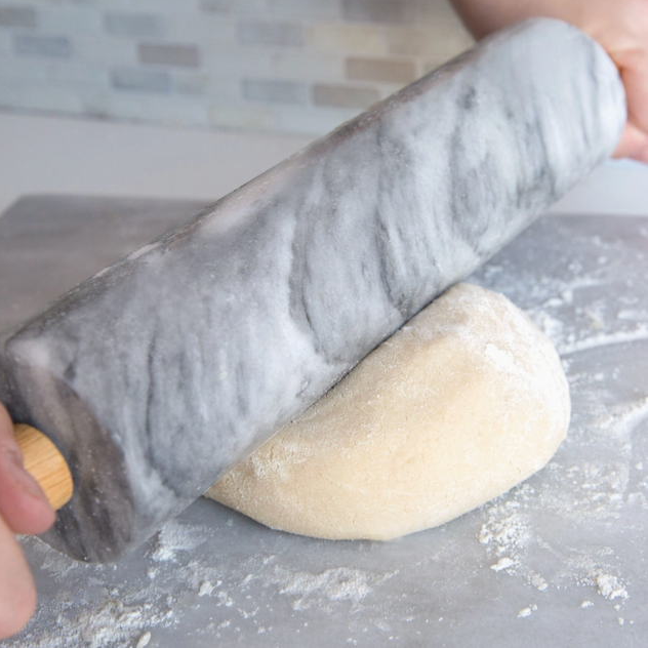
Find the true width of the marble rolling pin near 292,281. Approx. 6.5 centimeters
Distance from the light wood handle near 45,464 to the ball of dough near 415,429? Approx. 12.3 centimeters
